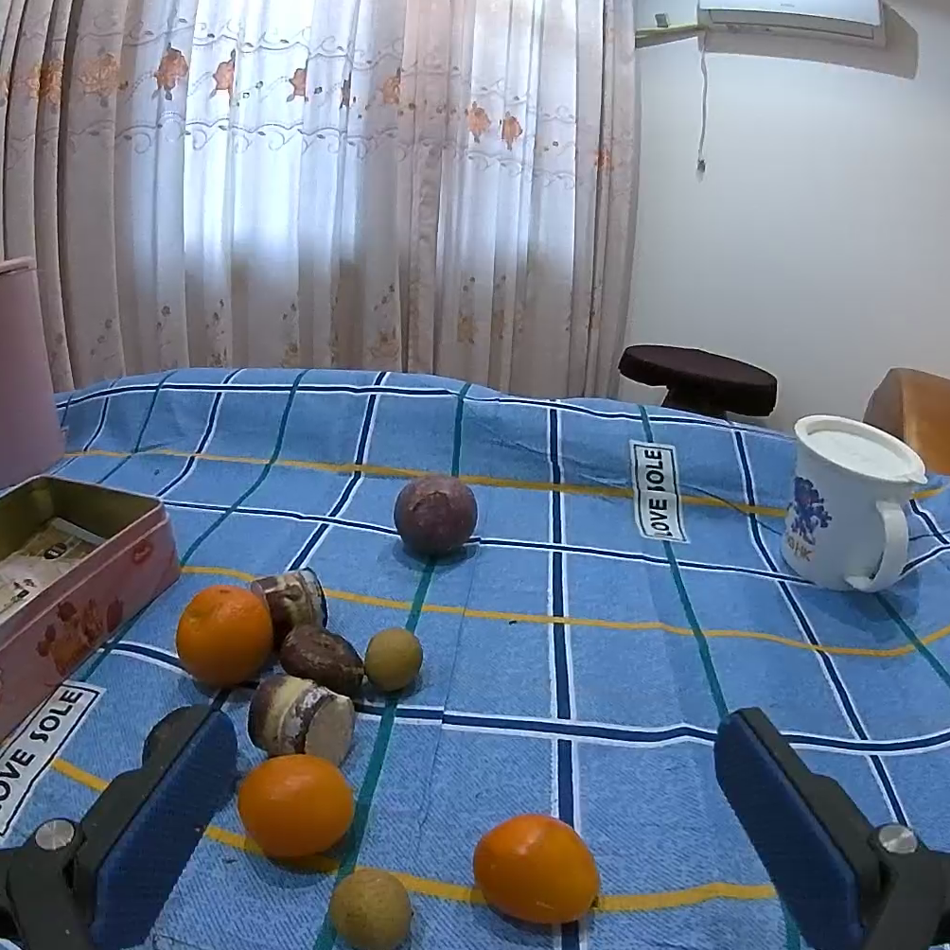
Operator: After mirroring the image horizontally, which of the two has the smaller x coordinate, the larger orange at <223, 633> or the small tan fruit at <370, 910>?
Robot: The small tan fruit.
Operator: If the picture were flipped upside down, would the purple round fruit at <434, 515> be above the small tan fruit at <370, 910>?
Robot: No.
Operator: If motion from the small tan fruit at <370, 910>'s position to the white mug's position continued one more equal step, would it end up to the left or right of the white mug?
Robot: Right.
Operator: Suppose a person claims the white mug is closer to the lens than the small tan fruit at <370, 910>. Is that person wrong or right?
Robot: Wrong.
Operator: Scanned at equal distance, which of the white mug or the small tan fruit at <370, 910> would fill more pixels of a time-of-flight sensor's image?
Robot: The white mug.
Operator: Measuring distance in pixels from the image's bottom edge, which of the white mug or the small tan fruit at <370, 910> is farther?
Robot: The white mug.
